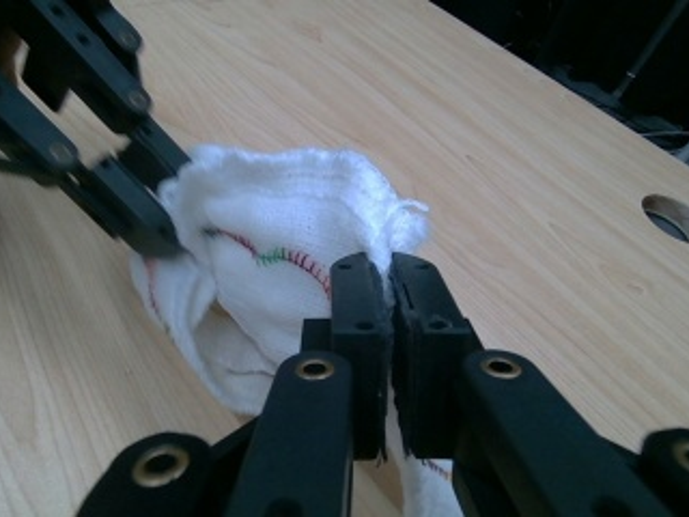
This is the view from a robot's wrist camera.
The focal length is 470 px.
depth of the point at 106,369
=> roughly 18.7 centimeters
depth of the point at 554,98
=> roughly 42.3 centimeters
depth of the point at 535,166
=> roughly 34.4 centimeters
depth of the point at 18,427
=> roughly 16.8 centimeters
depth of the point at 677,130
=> roughly 180.7 centimeters
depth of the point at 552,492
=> roughly 4.9 centimeters
